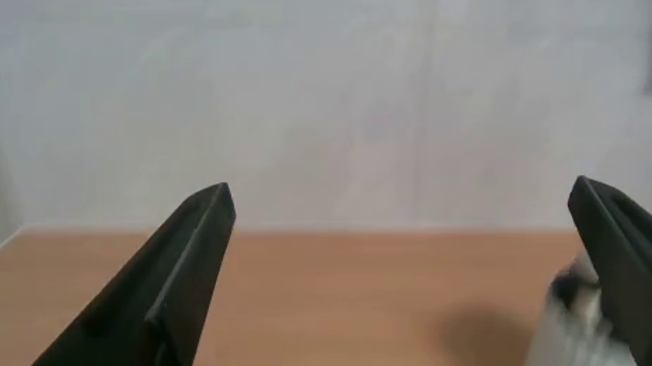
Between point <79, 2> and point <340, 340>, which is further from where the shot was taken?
point <79, 2>
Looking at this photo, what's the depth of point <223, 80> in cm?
82.0
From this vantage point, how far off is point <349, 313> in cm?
68.5
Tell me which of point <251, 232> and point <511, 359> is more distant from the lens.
point <251, 232>
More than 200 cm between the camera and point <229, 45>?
no
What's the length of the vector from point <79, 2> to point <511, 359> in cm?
84.3
